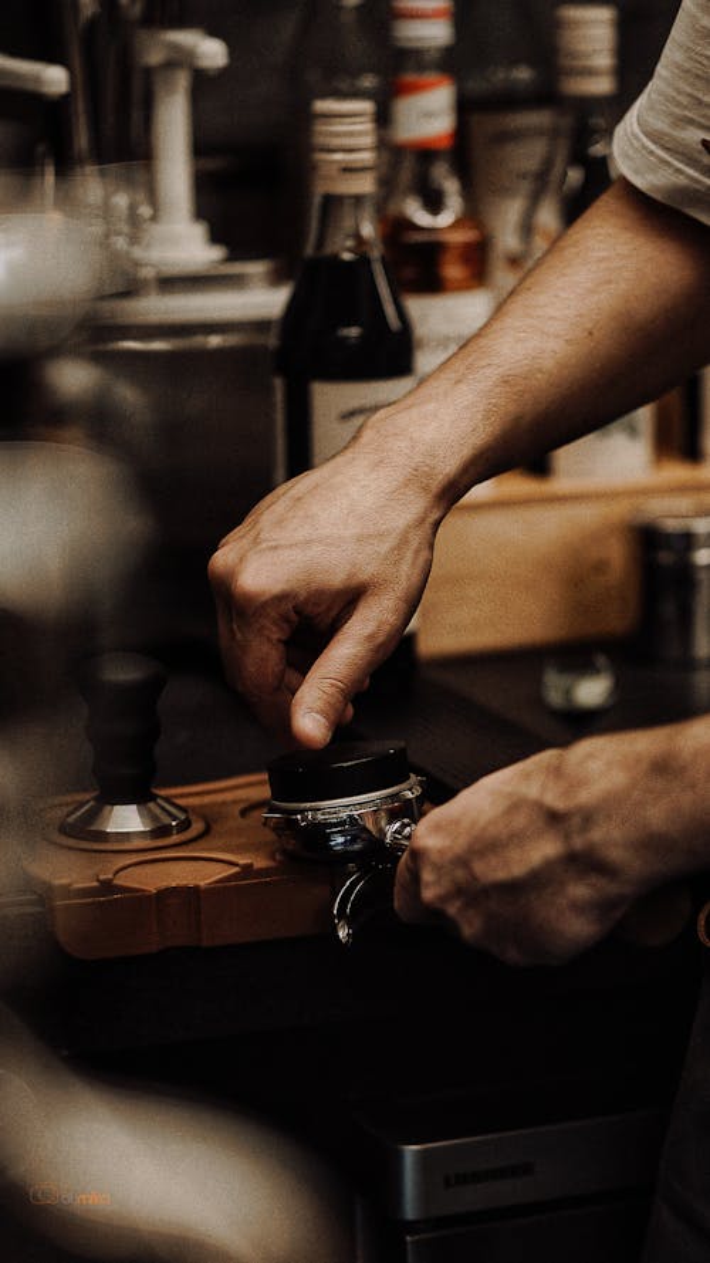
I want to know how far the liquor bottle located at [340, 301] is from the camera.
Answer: About 63.7 in.
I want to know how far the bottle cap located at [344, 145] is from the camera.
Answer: About 61.9 in.
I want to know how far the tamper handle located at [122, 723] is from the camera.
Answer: About 51.4 in.
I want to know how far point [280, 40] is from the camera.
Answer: About 74.2 in.
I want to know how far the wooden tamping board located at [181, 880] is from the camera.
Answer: About 49.0 in.
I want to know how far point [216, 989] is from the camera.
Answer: About 49.4 in.
